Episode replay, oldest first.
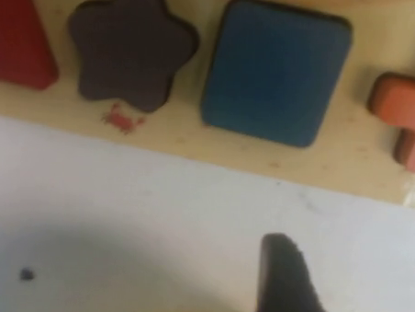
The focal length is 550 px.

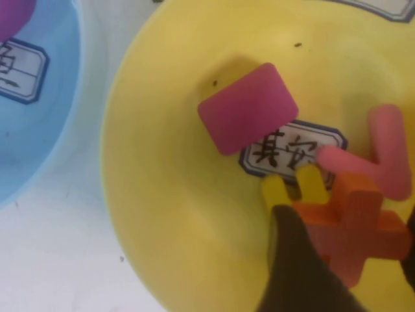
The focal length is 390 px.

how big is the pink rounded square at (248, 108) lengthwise 1.3 inches, roughly.
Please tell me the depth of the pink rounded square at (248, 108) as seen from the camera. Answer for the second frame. It's roughly 5.7 inches from the lens.
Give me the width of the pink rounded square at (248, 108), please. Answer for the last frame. Around 0.9 inches, I'd say.
